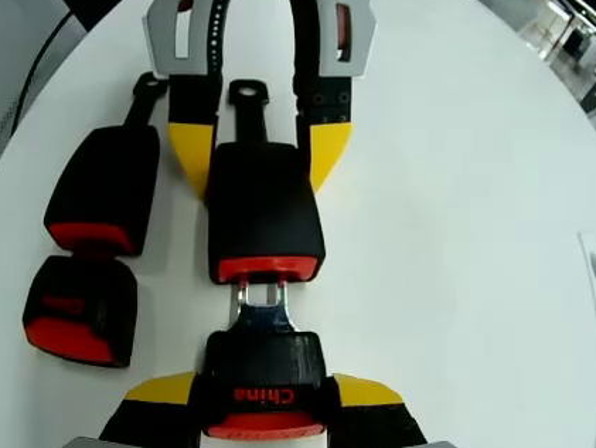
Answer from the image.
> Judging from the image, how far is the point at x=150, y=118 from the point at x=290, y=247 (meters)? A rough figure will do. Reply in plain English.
Looks like 0.14m.
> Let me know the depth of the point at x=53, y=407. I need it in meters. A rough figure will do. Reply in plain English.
Roughly 0.09m.
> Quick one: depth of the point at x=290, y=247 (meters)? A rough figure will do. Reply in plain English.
Roughly 0.13m.
